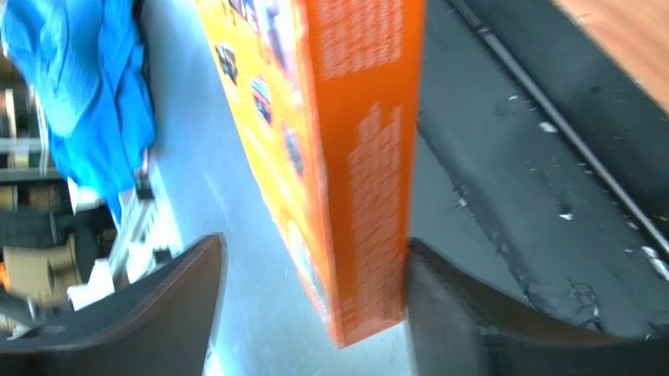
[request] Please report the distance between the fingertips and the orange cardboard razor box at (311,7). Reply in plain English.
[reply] Measured from the fingertips, the orange cardboard razor box at (311,7) is 4 inches away.
